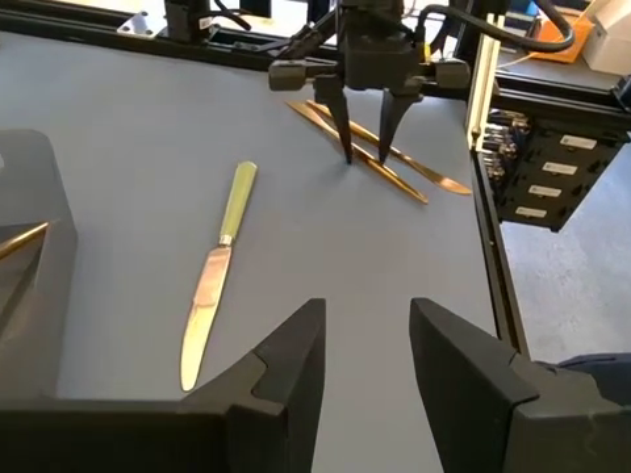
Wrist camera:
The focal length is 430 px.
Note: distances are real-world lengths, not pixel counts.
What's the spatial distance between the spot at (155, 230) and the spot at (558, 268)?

~156.3 cm

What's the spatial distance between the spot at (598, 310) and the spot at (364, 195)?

~139.3 cm

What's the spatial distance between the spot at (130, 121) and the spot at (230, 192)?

~15.7 cm

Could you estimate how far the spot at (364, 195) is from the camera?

~40.9 cm

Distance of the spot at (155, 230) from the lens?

~35.6 cm

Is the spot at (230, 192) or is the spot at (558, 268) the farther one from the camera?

the spot at (558, 268)

